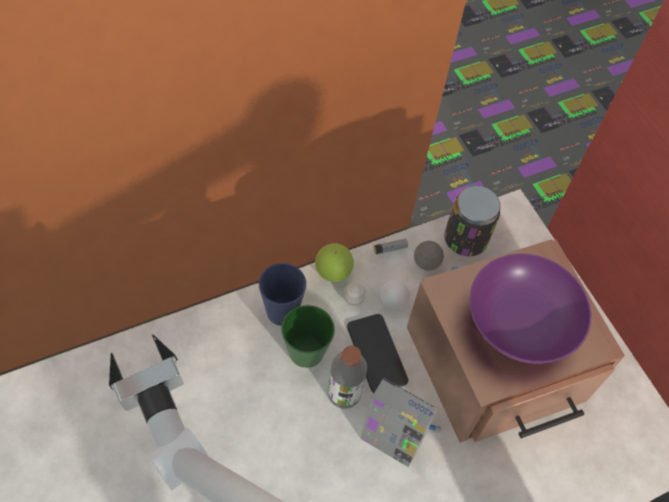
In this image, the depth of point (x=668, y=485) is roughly 1.38m.
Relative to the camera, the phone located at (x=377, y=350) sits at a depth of 1.47m.
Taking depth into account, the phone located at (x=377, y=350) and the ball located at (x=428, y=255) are 0.20m apart.
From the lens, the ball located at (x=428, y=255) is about 1.53m away.
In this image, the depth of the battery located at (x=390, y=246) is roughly 1.57m.
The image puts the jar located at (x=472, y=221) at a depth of 1.49m.
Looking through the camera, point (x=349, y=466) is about 1.37m away.
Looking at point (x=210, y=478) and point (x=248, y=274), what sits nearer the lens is point (x=210, y=478).
